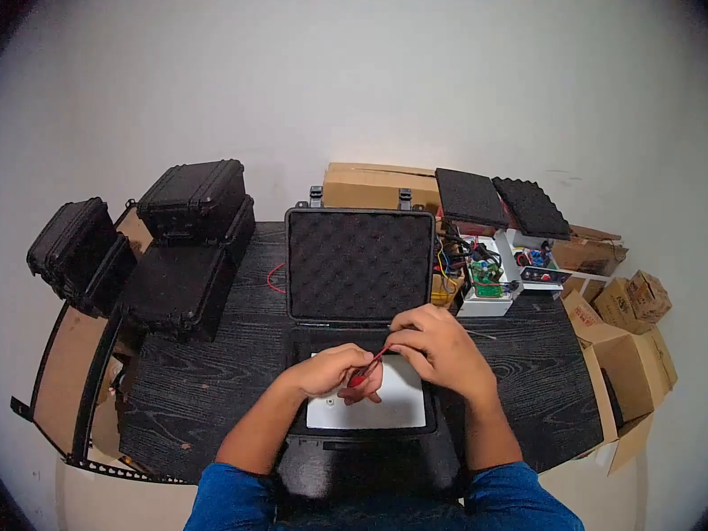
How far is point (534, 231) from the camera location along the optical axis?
622 millimetres

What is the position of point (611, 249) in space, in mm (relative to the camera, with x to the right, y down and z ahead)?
(1767, -115, 1257)

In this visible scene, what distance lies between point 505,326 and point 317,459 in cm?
54.2

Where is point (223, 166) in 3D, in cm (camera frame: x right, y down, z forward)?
(-35.1, -26.5, 64.2)

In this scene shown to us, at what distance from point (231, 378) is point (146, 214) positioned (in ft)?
1.50

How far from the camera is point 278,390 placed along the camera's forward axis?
1.058ft

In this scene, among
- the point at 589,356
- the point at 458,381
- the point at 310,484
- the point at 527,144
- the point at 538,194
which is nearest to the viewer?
the point at 458,381

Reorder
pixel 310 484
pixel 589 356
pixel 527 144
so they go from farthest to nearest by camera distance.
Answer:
pixel 527 144 > pixel 589 356 > pixel 310 484

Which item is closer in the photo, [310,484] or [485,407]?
[485,407]

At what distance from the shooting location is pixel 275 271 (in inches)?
28.47

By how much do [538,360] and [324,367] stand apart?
22.62 inches

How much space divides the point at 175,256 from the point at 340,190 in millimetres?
658

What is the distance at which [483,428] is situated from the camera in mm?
312

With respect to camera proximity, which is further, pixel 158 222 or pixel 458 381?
pixel 158 222

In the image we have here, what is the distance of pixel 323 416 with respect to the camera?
0.42m

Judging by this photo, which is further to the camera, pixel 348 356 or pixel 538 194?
pixel 538 194

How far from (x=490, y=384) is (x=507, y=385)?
0.29 metres

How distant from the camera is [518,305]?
2.191 ft

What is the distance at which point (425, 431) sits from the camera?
0.41 meters

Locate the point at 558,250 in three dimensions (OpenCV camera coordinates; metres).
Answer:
(1.166, -0.085, 1.245)

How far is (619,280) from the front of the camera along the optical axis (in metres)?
1.24

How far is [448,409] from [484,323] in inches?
11.66

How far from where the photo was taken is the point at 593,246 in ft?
4.07
